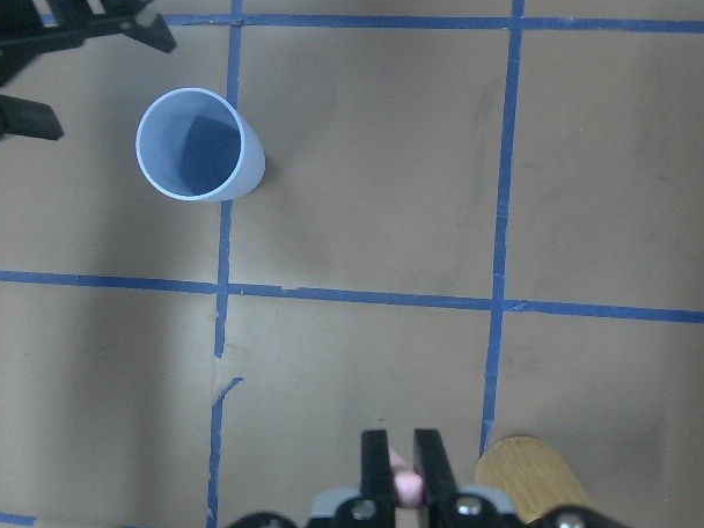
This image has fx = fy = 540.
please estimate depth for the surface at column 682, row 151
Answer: 0.436m.
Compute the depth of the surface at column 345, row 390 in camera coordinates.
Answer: 0.481m.
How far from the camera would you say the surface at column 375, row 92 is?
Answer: 0.464m.
